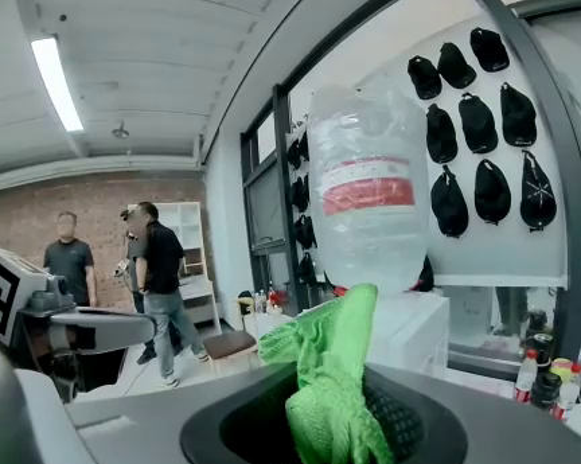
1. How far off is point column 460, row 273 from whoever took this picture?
68 centimetres
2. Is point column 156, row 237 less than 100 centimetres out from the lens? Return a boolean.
False
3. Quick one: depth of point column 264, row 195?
220 centimetres
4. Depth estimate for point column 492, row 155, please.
55 centimetres
